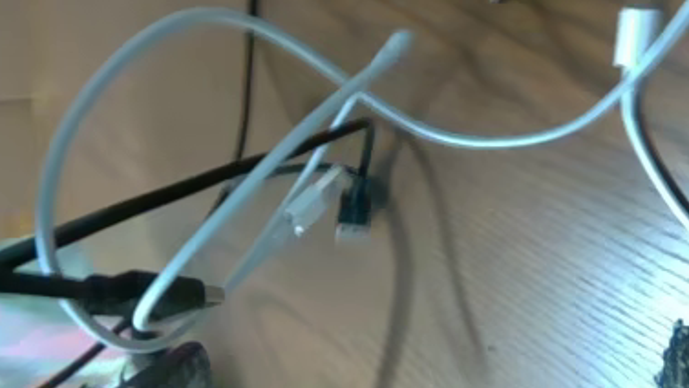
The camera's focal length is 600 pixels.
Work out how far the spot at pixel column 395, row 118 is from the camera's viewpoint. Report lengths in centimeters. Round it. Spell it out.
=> Twenty-seven centimetres
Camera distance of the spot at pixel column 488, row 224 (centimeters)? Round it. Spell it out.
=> Twenty-three centimetres
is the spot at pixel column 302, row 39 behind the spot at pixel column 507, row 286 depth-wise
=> Yes
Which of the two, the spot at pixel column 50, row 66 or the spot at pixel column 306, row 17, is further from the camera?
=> The spot at pixel column 50, row 66
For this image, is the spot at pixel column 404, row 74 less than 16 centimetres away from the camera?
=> No
